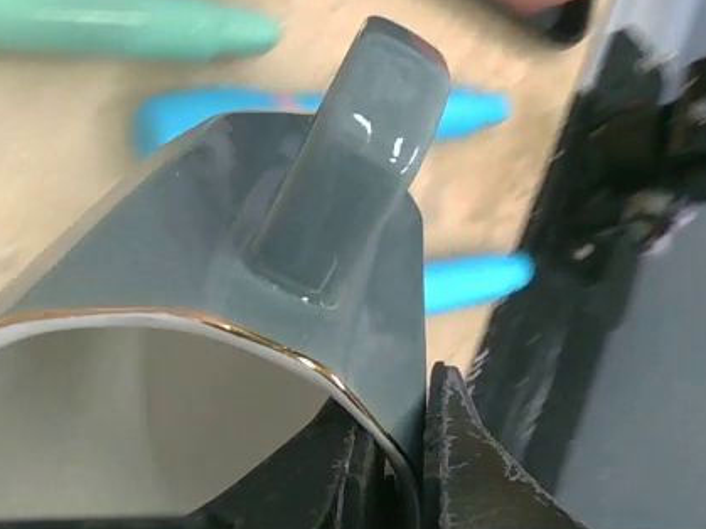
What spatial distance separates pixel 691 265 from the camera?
1.974 feet

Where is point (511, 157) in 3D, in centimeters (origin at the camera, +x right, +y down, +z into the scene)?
(11.1, -7.4, 49.3)

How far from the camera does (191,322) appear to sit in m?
0.097

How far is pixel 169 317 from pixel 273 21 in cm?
30.5

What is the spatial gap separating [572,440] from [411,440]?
45.5 cm

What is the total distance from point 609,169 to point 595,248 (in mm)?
59

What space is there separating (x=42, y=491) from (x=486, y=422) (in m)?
0.372

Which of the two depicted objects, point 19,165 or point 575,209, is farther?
point 575,209

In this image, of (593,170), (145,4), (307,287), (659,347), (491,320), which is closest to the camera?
(307,287)

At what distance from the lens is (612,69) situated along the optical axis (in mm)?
539

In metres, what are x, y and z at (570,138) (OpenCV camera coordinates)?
(0.161, -0.093, 0.519)

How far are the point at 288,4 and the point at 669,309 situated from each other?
39.8 centimetres

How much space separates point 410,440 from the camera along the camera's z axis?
10.6 cm

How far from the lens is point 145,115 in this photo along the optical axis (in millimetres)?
333

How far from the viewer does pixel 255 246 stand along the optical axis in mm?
106

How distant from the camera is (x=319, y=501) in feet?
0.263

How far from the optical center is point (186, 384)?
0.159 m

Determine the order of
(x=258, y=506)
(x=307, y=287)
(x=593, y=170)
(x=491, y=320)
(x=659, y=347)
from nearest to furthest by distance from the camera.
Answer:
(x=258, y=506)
(x=307, y=287)
(x=491, y=320)
(x=593, y=170)
(x=659, y=347)

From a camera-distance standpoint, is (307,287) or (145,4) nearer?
(307,287)

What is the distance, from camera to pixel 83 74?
1.138ft

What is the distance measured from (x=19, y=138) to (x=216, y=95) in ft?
0.281

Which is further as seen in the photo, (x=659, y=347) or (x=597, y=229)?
(x=659, y=347)

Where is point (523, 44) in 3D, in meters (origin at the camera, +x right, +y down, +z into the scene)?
(0.121, -0.155, 0.498)
